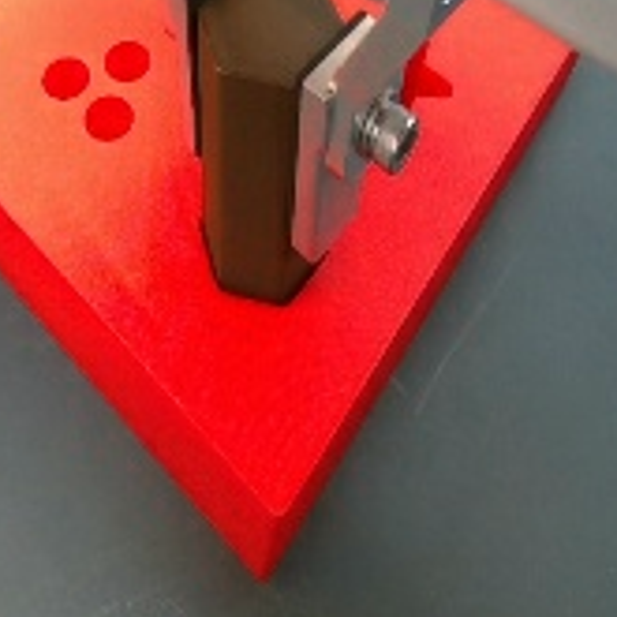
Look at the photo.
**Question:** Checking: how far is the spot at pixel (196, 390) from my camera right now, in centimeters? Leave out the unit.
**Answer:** 14.7

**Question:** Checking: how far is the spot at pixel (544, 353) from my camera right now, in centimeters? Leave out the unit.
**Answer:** 22.7

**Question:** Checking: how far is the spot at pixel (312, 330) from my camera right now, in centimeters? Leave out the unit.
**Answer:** 16.2

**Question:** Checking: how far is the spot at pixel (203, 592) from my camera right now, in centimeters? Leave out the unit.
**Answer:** 17.6

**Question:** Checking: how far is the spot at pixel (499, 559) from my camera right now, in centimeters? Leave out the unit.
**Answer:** 19.3

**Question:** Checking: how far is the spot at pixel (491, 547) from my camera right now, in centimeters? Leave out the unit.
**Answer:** 19.5

